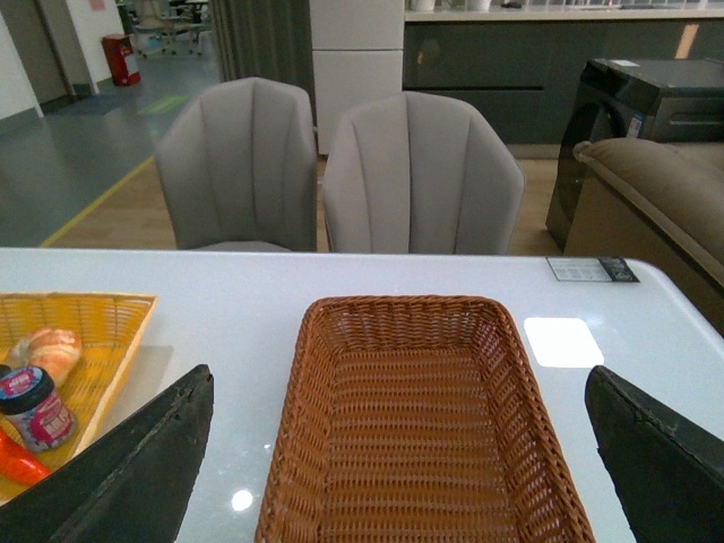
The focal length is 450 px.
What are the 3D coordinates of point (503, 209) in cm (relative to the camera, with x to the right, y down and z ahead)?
(31.4, -14.9, 100.1)

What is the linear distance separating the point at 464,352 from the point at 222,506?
0.33 meters

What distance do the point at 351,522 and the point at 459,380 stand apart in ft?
0.69

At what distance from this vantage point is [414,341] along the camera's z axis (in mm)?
574

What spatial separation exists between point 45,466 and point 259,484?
0.21 m

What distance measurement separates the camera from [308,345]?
50.7cm

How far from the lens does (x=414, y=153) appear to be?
101.5cm

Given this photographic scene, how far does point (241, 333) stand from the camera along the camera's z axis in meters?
0.60

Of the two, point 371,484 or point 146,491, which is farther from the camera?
point 371,484

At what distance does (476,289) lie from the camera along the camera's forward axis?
0.71 m

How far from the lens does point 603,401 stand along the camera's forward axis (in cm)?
9.3

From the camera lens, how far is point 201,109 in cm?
115.4

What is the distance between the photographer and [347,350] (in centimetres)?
56.9

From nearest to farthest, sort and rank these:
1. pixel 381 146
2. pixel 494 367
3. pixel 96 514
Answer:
pixel 96 514
pixel 494 367
pixel 381 146

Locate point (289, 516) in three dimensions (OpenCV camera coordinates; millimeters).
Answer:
(-60, 195, 364)

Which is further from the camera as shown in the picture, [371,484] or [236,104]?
[236,104]

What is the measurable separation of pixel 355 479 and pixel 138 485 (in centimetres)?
38.9

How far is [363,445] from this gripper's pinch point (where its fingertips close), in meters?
0.39

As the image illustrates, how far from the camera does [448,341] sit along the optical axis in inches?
22.76

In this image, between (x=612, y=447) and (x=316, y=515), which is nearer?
(x=612, y=447)

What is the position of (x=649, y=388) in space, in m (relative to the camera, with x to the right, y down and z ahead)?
(0.347, 0.135, 0.540)

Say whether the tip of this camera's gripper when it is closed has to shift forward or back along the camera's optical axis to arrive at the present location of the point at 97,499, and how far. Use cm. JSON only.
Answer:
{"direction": "back", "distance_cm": 3.8}

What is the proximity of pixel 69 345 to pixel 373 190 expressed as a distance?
68.5 cm

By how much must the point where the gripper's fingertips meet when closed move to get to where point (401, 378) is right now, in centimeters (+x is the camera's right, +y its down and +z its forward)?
(3.8, 9.8, 43.4)

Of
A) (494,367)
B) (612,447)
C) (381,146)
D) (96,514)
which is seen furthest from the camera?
(381,146)

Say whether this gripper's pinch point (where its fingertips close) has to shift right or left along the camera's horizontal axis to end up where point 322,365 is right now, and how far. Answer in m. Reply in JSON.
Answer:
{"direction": "left", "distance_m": 0.054}

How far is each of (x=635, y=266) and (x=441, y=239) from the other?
41.5cm
